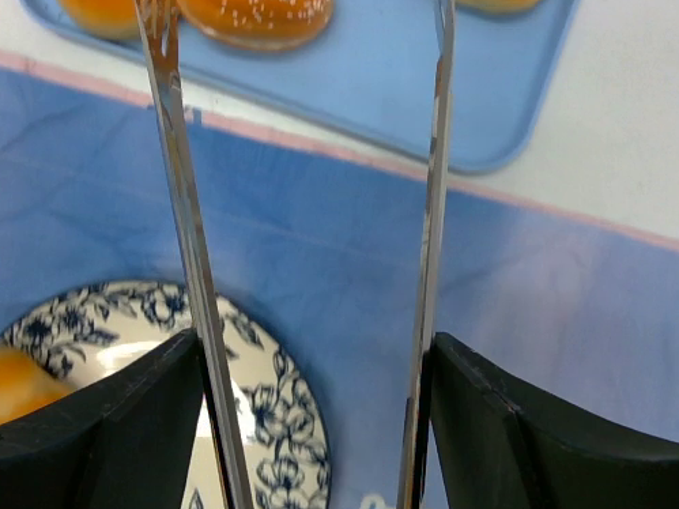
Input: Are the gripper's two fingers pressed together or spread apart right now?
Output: Spread apart
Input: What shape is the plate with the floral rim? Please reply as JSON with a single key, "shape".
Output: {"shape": "round"}
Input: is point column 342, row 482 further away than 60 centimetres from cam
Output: no
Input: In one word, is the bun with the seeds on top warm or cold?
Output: Unknown
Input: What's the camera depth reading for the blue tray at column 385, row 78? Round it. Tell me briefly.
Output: 31 centimetres.
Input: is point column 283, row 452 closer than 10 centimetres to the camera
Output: no
